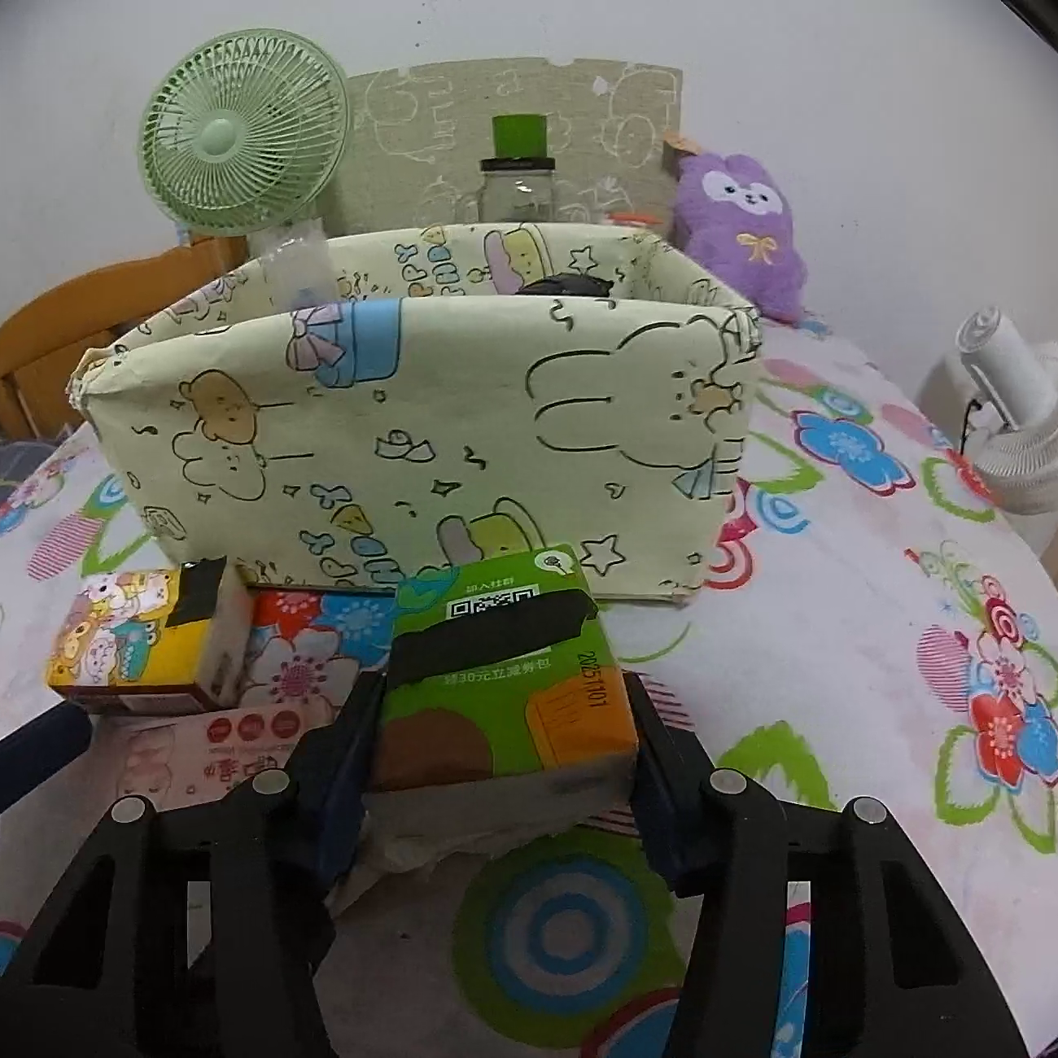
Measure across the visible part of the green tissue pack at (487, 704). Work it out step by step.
Actual span ≈ 5.0 cm
Endpoints: (380, 727), (621, 676)
Span in the image = √((621 − 380)² + (727 − 676)²) = 246 px
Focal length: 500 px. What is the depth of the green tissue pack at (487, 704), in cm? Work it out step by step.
Distance = focal length × actual span ÷ span in the image = 500 × 5.0 ÷ 246 = 10.2 cm
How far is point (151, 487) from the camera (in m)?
0.129
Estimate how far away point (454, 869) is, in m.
0.103
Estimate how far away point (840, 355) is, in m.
0.344
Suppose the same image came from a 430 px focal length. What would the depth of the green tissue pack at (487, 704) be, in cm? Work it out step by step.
Distance = focal length × actual span ÷ span in the image = 430 × 5.0 ÷ 246 = 8.7 cm
